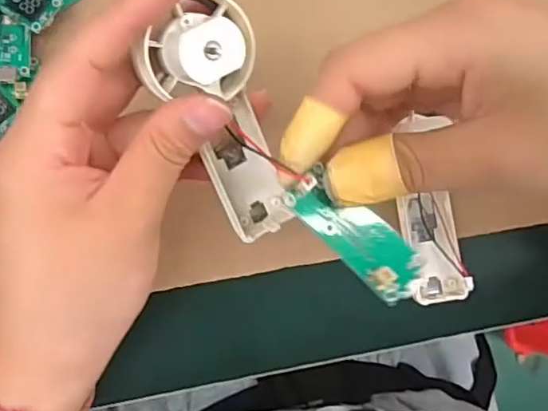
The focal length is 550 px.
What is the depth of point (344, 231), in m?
0.175
